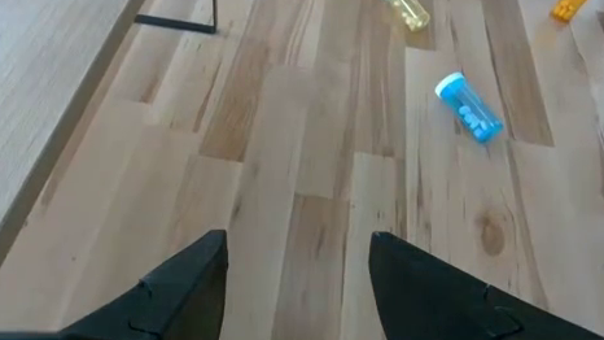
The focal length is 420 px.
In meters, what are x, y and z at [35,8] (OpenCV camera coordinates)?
(-0.133, -0.081, 0.200)

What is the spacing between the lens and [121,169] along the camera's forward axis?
0.32 meters

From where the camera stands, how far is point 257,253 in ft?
0.98

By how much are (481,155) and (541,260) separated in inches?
3.80

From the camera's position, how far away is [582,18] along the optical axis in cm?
50.2

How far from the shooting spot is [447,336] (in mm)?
73

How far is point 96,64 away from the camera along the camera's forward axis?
0.616 ft

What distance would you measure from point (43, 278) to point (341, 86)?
29.1 cm

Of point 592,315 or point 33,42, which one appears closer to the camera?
point 33,42

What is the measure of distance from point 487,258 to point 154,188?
256 mm

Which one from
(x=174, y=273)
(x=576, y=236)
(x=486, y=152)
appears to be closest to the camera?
(x=174, y=273)

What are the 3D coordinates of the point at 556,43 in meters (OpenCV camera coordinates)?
(0.271, -0.135, 0.471)

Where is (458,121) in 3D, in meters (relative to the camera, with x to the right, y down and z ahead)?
(0.140, -0.044, 0.392)

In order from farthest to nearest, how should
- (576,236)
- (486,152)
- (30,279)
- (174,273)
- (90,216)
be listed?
(486,152), (576,236), (90,216), (30,279), (174,273)

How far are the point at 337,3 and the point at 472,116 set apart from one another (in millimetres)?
196

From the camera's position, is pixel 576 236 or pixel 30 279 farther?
pixel 576 236

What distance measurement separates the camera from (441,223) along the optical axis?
0.33 m

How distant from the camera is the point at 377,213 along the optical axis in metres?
0.33

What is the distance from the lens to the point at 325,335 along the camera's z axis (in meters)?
0.27

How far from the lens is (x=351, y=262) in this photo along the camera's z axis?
304 mm

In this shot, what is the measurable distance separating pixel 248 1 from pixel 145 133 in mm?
200

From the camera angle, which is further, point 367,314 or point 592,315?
point 592,315

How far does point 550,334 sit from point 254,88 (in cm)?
34.7
